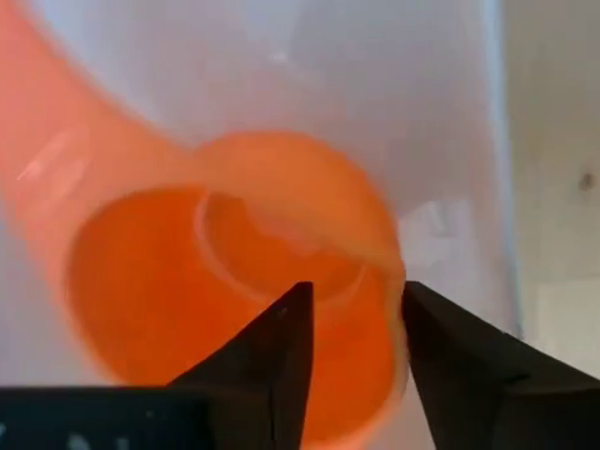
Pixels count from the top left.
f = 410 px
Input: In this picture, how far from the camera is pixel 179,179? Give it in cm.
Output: That's 14.7 centimetres.
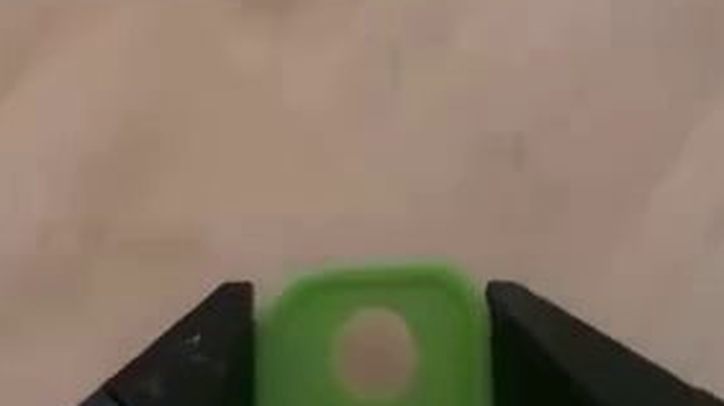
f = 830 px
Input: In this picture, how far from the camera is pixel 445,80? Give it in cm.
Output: That's 12.9 centimetres.
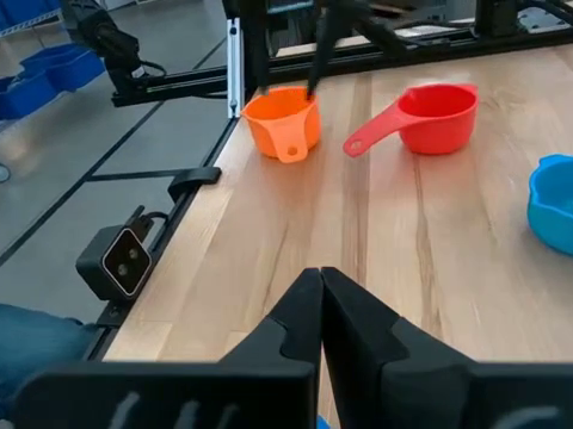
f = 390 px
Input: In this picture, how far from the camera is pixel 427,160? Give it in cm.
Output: That's 37.4 centimetres.
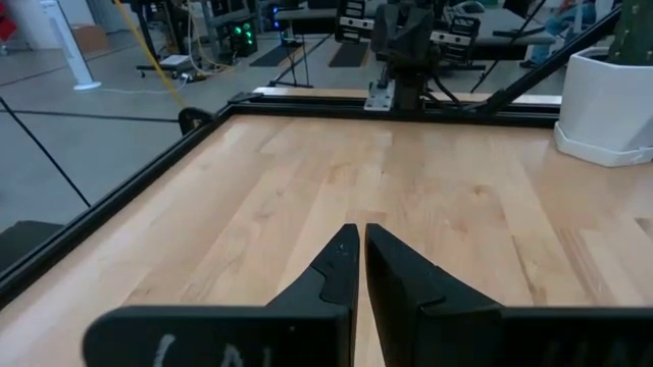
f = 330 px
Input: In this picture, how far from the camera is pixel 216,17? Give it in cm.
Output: That's 421.7 centimetres.
